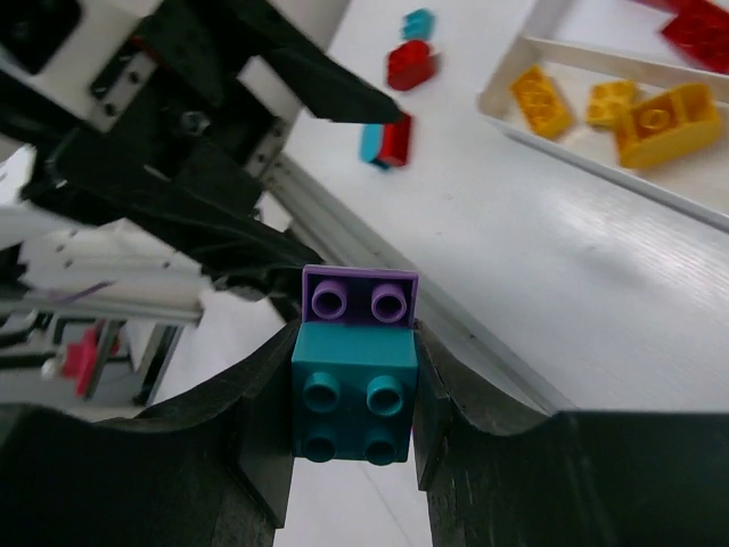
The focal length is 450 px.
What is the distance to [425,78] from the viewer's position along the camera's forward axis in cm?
53.6

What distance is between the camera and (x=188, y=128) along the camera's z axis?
240mm

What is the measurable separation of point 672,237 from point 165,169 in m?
0.338

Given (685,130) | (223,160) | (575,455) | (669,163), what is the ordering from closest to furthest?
(575,455)
(223,160)
(685,130)
(669,163)

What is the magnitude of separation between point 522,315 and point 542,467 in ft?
1.226

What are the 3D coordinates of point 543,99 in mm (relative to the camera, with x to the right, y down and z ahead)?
(149, -150, 391)

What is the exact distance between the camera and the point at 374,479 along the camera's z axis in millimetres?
482

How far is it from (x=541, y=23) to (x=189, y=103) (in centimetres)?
33.2

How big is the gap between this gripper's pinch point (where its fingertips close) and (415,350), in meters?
0.037

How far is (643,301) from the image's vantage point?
0.325 metres

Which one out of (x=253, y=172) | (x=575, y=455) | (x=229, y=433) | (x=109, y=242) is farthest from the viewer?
(x=109, y=242)

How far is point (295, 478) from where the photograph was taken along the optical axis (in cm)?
57.9

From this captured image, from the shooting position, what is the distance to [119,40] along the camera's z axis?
21.1cm

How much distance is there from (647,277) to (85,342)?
5.099ft

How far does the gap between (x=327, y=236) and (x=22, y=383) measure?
2.402m

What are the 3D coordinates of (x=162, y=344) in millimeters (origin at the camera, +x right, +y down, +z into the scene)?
(-493, 173, 1032)

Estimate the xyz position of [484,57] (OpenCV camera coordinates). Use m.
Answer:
(0.119, -0.230, 0.480)

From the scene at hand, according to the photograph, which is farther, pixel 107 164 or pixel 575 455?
pixel 107 164

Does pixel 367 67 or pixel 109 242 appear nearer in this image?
pixel 109 242

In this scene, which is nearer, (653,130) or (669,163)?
(653,130)

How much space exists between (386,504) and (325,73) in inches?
16.46

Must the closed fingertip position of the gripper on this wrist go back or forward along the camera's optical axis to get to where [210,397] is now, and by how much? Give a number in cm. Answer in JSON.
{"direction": "back", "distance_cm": 6.8}

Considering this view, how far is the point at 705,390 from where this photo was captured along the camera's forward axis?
28.9 centimetres

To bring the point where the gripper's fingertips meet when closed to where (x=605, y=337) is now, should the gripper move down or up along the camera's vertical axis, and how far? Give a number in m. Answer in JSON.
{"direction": "down", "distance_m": 0.033}

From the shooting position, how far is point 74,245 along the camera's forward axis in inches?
18.81

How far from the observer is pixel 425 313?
484 mm

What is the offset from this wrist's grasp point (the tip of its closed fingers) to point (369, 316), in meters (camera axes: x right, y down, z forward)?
(0.004, -0.006, -0.022)
